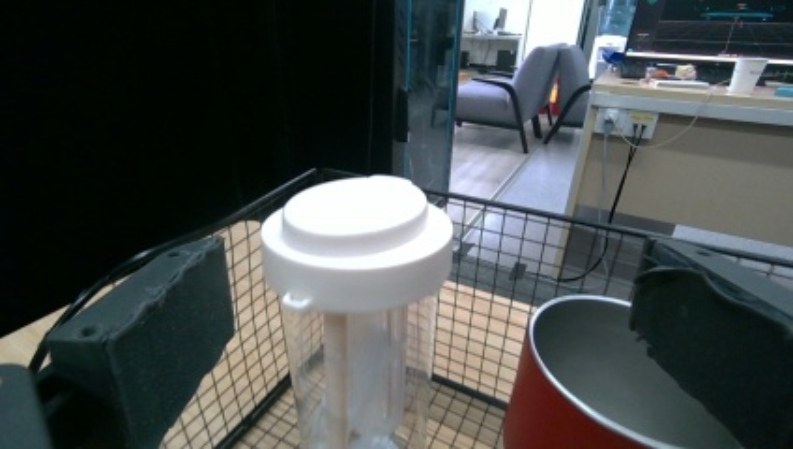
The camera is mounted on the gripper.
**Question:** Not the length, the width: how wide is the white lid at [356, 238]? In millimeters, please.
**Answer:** It measures about 72 mm.

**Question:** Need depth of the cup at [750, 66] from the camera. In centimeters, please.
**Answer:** I'd estimate 116.3 cm.

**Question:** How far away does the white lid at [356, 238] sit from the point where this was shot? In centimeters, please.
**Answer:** I'd estimate 14.7 cm.

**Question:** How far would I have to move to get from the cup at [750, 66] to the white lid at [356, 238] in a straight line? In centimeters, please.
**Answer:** Estimated: 152.2 cm.

